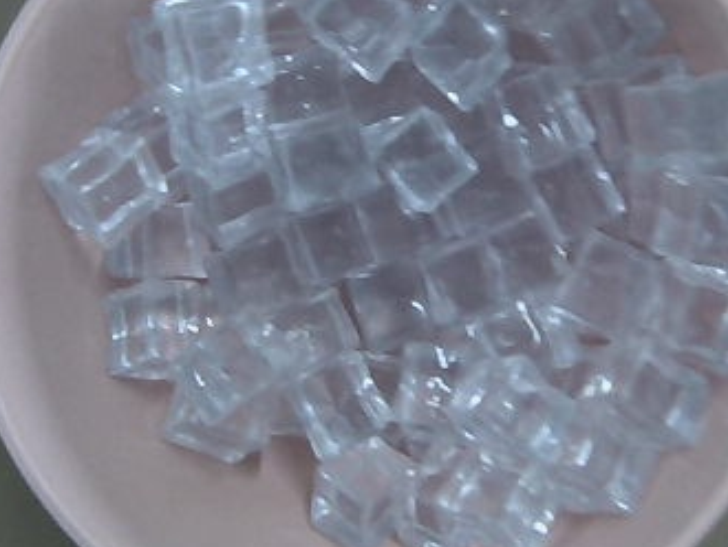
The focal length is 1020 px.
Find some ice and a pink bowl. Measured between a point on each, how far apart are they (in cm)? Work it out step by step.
Ice: pixel (420, 155), depth ~ 27.6 cm
Pink bowl: pixel (215, 541), depth ~ 27.0 cm
Difference in the image plane ~ 11.6 cm
Depth difference = 27.6 - 27.0 = 0.6 cm
Total distance = sqrt(difference in the image plane**2 + depth difference**2) = sqrt(11.6**2 + 0.6**2) = 11.6 cm
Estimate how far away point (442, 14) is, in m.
0.267
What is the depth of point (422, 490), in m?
0.282
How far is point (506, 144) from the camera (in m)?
0.276
